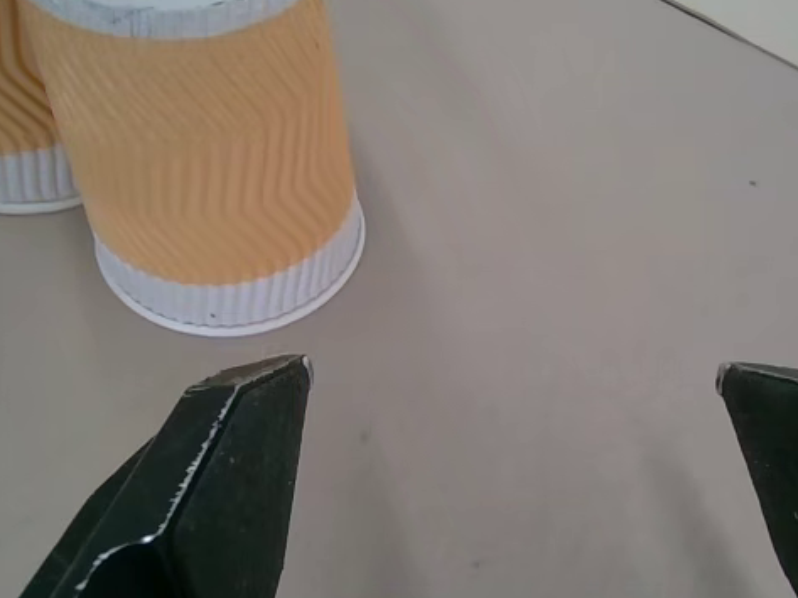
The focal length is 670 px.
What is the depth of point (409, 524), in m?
0.154
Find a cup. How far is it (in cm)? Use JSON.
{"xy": [183, 48], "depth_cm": 12.4}
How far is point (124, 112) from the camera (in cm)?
13.2
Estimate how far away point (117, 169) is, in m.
0.145
